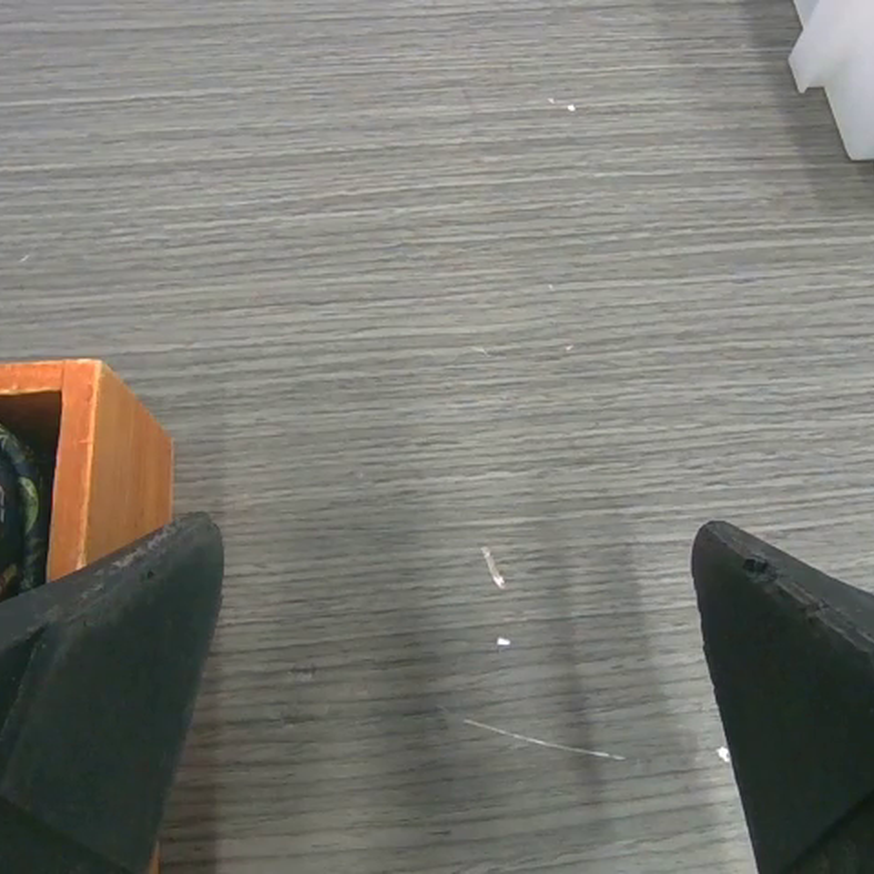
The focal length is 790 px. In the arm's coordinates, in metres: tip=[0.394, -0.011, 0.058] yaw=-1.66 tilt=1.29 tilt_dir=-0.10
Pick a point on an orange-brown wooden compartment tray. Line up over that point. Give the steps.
Orange-brown wooden compartment tray: pixel (113, 465)
Where the gripper would land: (454, 587)
Offset right in the image ≈ -0.069 m
Offset up in the image ≈ 0.015 m
Image right, in the arm's axes = (cos(yaw), sin(yaw)) = (cos(-1.66), sin(-1.66)) = (-0.089, -0.996)
Image up, in the arm's axes = (-sin(yaw), cos(yaw)) = (0.996, -0.089)
Move = offset right · image right + offset up · image up = -0.069 · (-0.089, -0.996) + 0.015 · (0.996, -0.089) = (0.021, 0.067) m
Goal = tip + move = (0.394, -0.011) + (0.021, 0.067) = (0.415, 0.056) m
Distance to move = √(0.021² + 0.067²) = 0.070 m
Lined up before the move (within 0.02 m)? 0.070 ≥ 0.02, so no
